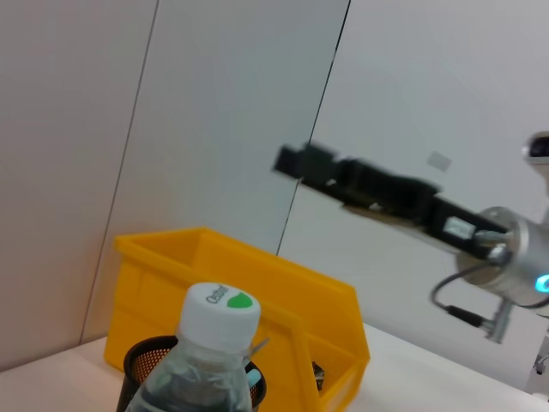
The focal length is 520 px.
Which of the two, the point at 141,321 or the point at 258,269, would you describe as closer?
the point at 141,321

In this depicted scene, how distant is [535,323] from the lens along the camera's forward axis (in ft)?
2.431

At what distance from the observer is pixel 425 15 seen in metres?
0.767

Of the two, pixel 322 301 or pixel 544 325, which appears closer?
pixel 322 301

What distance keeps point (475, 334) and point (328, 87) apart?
43.3cm

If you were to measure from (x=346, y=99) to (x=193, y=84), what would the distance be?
1.152 feet

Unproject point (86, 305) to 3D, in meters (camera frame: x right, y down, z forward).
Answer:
(-0.173, 0.093, 0.501)

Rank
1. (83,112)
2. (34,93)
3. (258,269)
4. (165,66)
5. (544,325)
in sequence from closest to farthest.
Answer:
(34,93) → (83,112) → (165,66) → (258,269) → (544,325)

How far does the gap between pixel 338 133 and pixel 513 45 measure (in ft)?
0.885

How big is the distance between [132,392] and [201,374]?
0.264 feet

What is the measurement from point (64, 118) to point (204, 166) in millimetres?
211

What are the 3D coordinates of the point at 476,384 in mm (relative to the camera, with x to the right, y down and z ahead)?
(273, 232, 694)

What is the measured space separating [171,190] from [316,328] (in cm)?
20.9

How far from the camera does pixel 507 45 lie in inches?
28.71

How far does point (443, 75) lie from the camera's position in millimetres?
763

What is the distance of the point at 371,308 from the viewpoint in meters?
0.829

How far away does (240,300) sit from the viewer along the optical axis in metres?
0.218

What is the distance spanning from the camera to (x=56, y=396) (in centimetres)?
42.0

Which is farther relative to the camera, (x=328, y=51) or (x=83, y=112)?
(x=328, y=51)

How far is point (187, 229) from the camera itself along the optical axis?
55.4cm

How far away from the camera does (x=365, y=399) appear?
1.857ft

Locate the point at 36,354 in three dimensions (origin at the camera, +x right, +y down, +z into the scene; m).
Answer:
(-0.204, 0.129, 0.465)

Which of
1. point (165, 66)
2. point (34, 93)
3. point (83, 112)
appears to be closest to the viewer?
point (34, 93)
